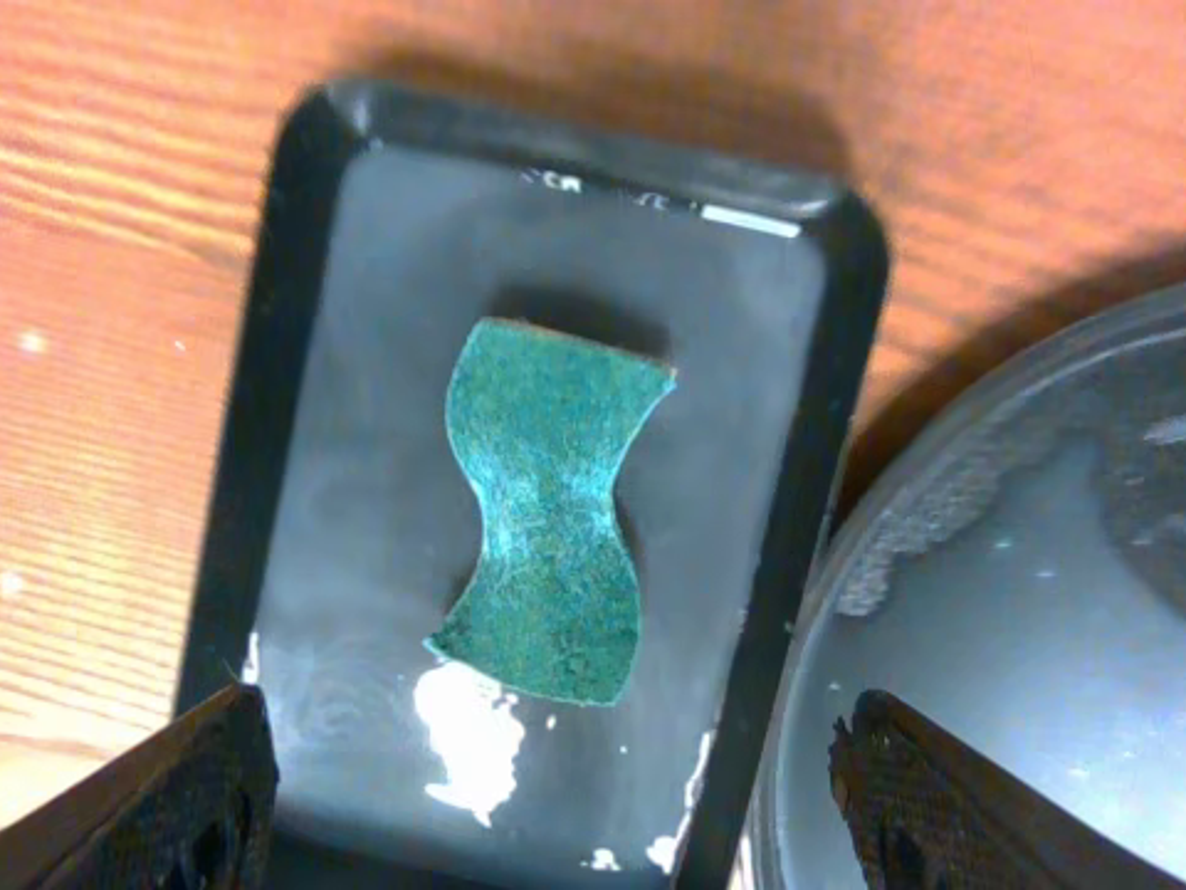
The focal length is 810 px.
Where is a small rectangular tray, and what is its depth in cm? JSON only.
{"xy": [460, 211], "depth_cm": 27.6}
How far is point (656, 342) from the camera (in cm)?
27.6
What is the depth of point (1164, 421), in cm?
26.7
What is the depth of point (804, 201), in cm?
25.0
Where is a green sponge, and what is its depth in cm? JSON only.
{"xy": [554, 396], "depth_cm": 25.0}
